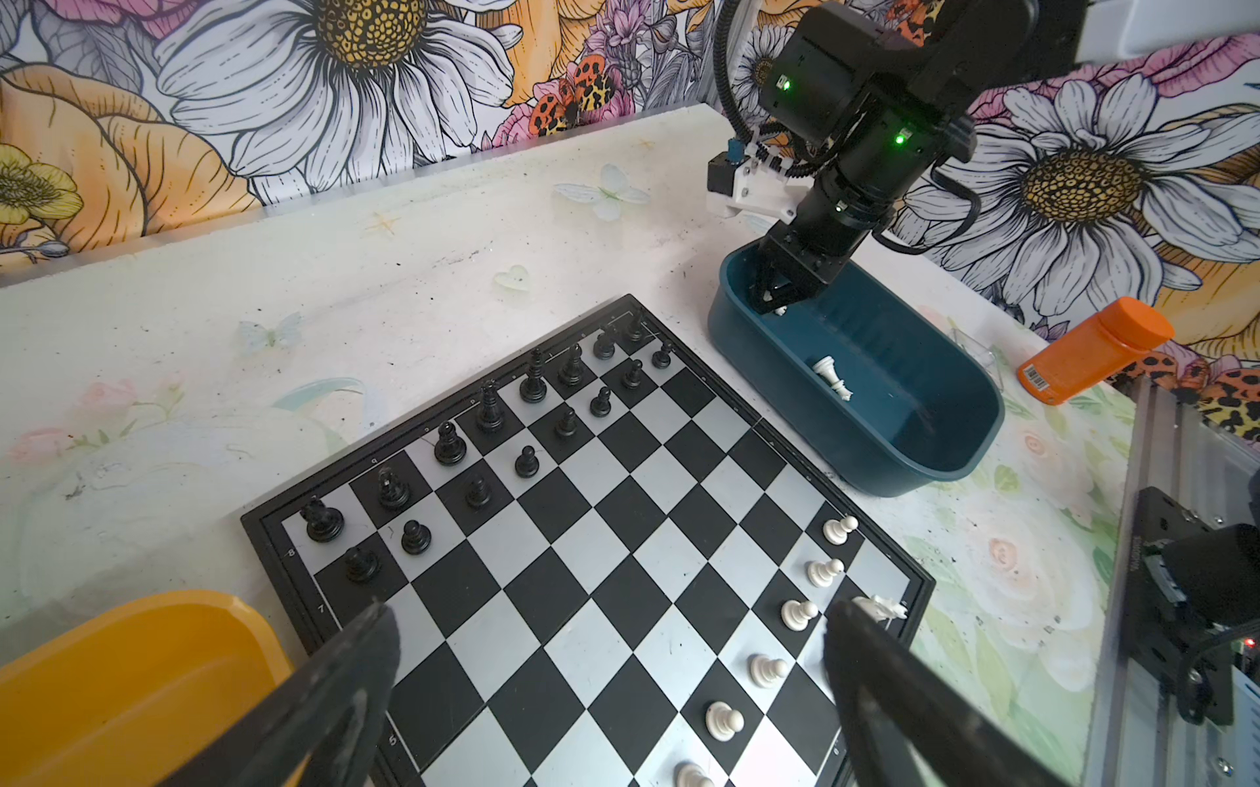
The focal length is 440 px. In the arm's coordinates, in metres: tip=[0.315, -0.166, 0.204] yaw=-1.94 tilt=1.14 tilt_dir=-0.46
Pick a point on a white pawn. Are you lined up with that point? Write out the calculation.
White pawn: pixel (798, 613)
Going straight down, the gripper lands at: (548, 705)
Error right in the image ≈ 0.151 m
Error up in the image ≈ 0.043 m
Image right, in the arm's axes = (cos(yaw), sin(yaw)) = (cos(-1.94), sin(-1.94)) = (-0.361, -0.933)
Image up, in the arm's axes = (-sin(yaw), cos(yaw)) = (0.933, -0.361)
Move = error right × image right + error up × image up = 0.151 × (-0.361, -0.933) + 0.043 × (0.933, -0.361) = (-0.014, -0.156) m
New position = tip + move = (0.315, -0.166) + (-0.014, -0.156) = (0.301, -0.322) m
Distance to move = √((-0.014)² + (-0.156)²) = 0.157 m
Lined up (within 0.02 m)? 0.157 ≥ 0.02, so no
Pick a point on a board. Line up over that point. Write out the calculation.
Board: pixel (588, 602)
Going straight down, the gripper lands at: (548, 705)
Error right in the image ≈ 0.019 m
Error up in the image ≈ 0.047 m
Image right, in the arm's axes = (cos(yaw), sin(yaw)) = (cos(-1.94), sin(-1.94)) = (-0.361, -0.933)
Image up, in the arm's axes = (-sin(yaw), cos(yaw)) = (0.933, -0.361)
Move = error right × image right + error up × image up = 0.019 × (-0.361, -0.933) + 0.047 × (0.933, -0.361) = (0.037, -0.035) m
New position = tip + move = (0.315, -0.166) + (0.037, -0.035) = (0.352, -0.201) m
Distance to move = √(0.037² + (-0.035)²) = 0.051 m
Lined up before the move (within 0.02 m)? 0.051 ≥ 0.02, so no
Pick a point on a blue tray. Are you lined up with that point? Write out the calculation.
Blue tray: pixel (912, 433)
Going straight down, the gripper lands at: (548, 705)
Error right in the image ≈ 0.332 m
Error up in the image ≈ 0.201 m
Image right, in the arm's axes = (cos(yaw), sin(yaw)) = (cos(-1.94), sin(-1.94)) = (-0.361, -0.933)
Image up, in the arm's axes = (-sin(yaw), cos(yaw)) = (0.933, -0.361)
Move = error right × image right + error up × image up = 0.332 × (-0.361, -0.933) + 0.201 × (0.933, -0.361) = (0.068, -0.382) m
New position = tip + move = (0.315, -0.166) + (0.068, -0.382) = (0.383, -0.548) m
Distance to move = √(0.068² + (-0.382)²) = 0.388 m
Lined up (within 0.02 m)? 0.388 ≥ 0.02, so no
